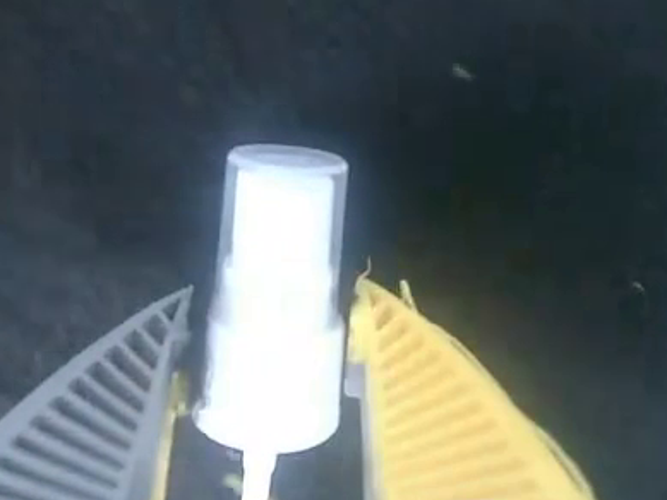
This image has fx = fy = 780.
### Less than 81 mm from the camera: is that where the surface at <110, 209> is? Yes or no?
No.

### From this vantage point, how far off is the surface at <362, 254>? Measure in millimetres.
131 mm.

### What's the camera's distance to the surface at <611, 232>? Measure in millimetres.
129 mm.

